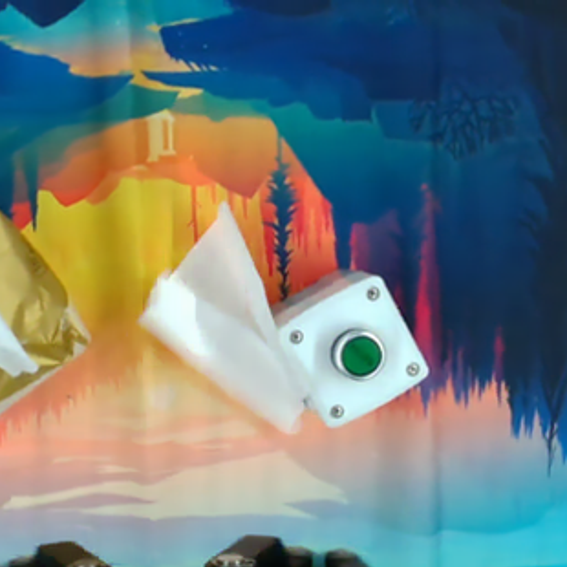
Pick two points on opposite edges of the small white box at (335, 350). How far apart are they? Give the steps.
Actual size ≈ 6.8 cm
Opposite edges: (298, 369), (401, 317)
Apparent size = √((401 − 298)² + (369 − 317)²) = 115 px
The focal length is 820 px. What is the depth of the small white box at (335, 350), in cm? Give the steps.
Distance from the camera = focal length × actual size / apparent size = 820 × 6.8 / 115 = 48.5 cm
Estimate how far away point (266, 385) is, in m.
0.49
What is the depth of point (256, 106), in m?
0.54
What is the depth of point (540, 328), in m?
0.57
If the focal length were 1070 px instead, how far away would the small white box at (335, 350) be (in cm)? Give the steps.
Distance from the camera = focal length × actual size / apparent size = 1070 × 6.8 / 115 = 63.3 cm
